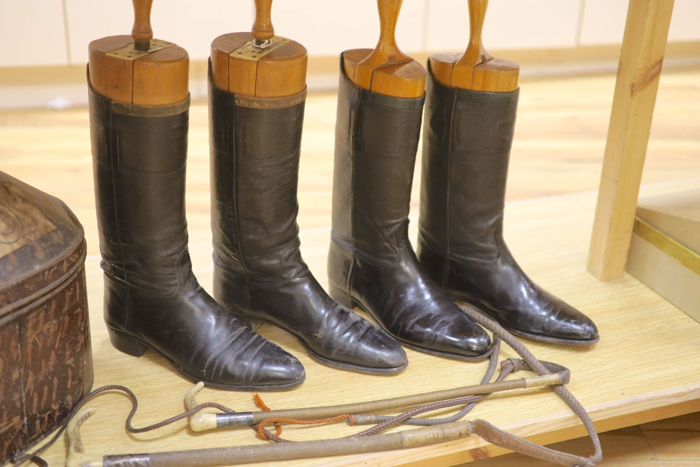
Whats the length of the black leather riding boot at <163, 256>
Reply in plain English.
From one end to the other, the black leather riding boot at <163, 256> is roughly 0.47 m.
